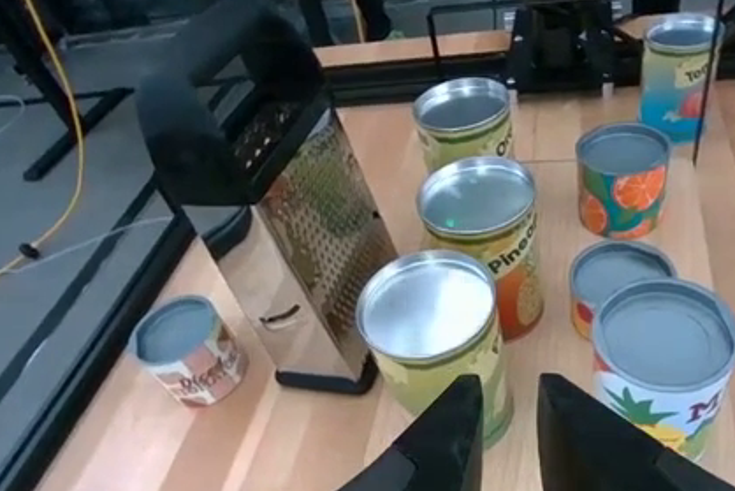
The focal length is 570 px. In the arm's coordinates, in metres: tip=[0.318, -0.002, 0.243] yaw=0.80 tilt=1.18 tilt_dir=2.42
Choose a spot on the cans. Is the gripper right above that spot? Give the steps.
Cans: pixel (433, 333)
Where the gripper would land: below the image
Offset right in the image ≈ -0.033 m
Offset up in the image ≈ 0.114 m
Image right, in the arm's axes = (cos(yaw), sin(yaw)) = (cos(0.80), sin(0.80)) = (0.697, 0.717)
Image up, in the arm's axes = (-sin(yaw), cos(yaw)) = (-0.717, 0.697)
Move = offset right * image right + offset up * image up = -0.033 * (0.697, 0.717) + 0.114 * (-0.717, 0.697) = (-0.105, 0.056) m
New position = tip + move = (0.318, -0.002) + (-0.105, 0.056) = (0.213, 0.054) m
Distance to move = sqrt((-0.105)^2 + 0.056^2) = 0.119 m
Lined up (within 0.02 m)? 0.119 >= 0.02, so no
